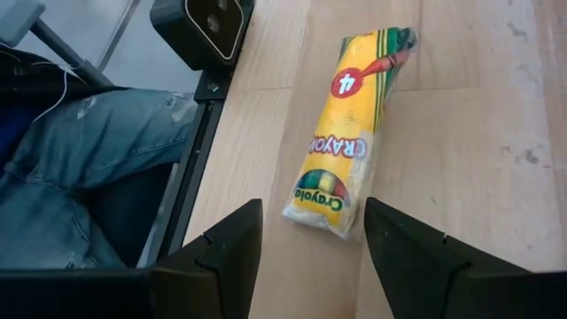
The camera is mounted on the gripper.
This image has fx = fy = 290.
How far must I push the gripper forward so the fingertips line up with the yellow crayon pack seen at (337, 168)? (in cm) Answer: Approximately 0.9 cm
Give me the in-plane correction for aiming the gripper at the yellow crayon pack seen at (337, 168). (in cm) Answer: Right: 1.0 cm, up: 1.3 cm
